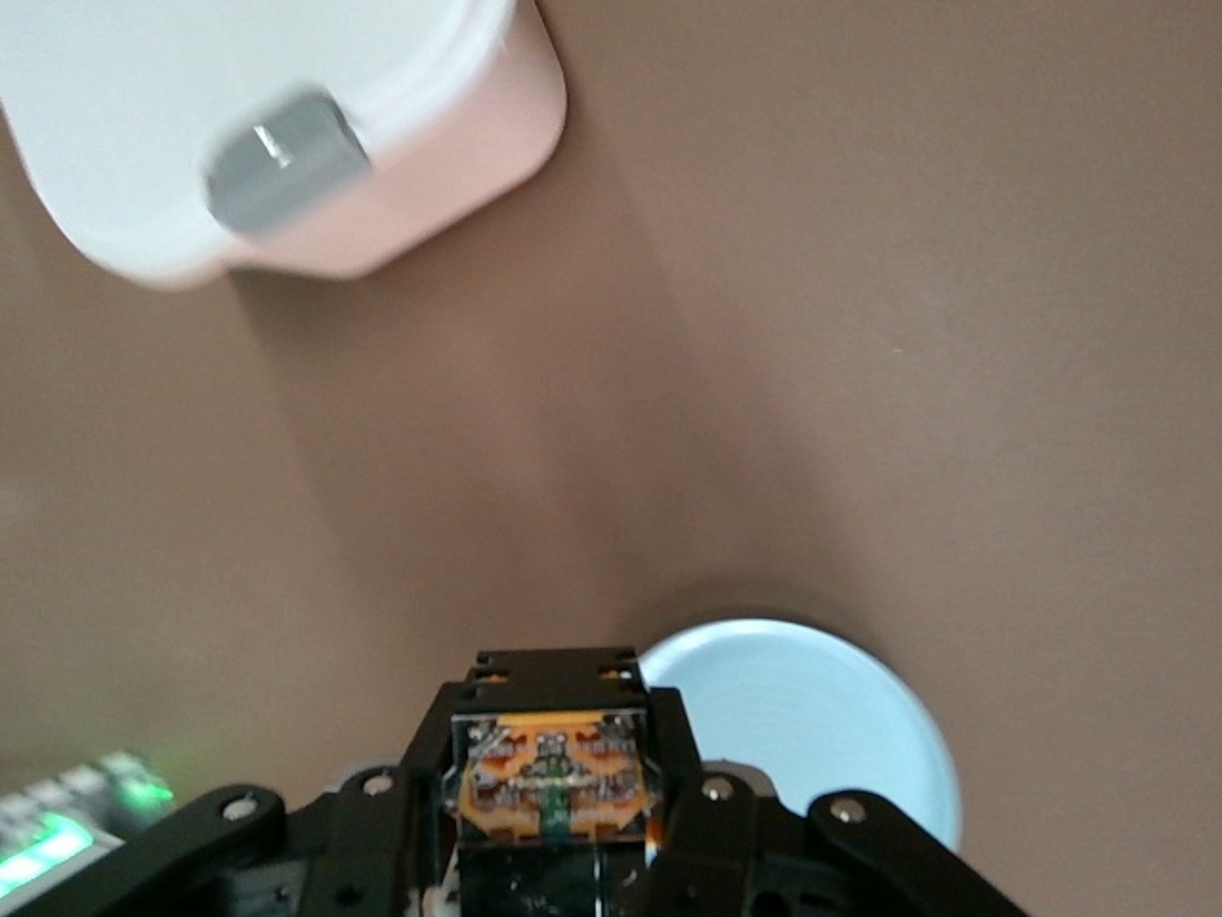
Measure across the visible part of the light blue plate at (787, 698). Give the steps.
Actual span ≈ 16.3 cm
Edges: (670, 638), (958, 807)
Span in the image = √((958 − 670)² + (807 − 638)²) = 334 px
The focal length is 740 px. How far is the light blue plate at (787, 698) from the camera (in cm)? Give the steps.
Depth = focal length × actual span ÷ span in the image = 740 × 16.3 ÷ 334 = 36.1 cm
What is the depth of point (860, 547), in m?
0.380
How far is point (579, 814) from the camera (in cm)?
13.1
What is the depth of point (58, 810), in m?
0.525
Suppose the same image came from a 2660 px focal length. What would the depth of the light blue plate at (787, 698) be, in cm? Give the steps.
Depth = focal length × actual span ÷ span in the image = 2660 × 16.3 ÷ 334 = 129.8 cm
